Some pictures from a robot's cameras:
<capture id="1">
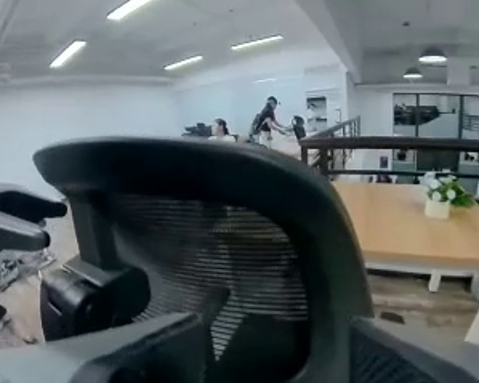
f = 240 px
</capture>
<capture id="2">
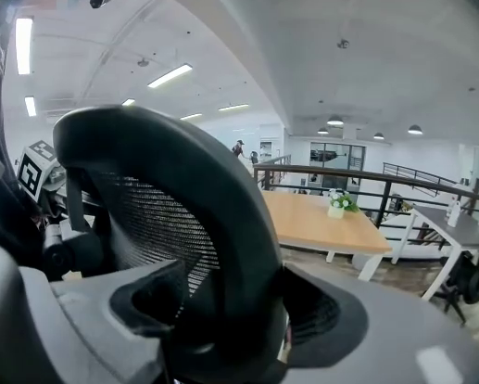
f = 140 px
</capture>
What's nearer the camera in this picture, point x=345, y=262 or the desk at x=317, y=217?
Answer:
desk at x=317, y=217
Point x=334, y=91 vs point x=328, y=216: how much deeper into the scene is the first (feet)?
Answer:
9.1
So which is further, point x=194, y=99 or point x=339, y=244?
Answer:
point x=194, y=99
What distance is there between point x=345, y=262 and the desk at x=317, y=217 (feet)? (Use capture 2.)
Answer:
3.6
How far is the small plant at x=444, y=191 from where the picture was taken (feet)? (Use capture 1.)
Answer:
2.5
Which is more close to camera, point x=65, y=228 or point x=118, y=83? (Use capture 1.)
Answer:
point x=65, y=228
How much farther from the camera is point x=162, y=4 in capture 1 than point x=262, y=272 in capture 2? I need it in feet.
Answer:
12.7
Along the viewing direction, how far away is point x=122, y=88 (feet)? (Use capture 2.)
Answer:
9.9
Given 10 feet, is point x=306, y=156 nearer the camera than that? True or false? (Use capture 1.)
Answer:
true
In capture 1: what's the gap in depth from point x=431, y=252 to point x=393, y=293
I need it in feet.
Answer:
2.5
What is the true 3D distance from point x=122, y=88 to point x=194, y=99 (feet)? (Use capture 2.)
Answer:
9.6
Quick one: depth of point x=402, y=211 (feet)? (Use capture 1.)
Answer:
3.1
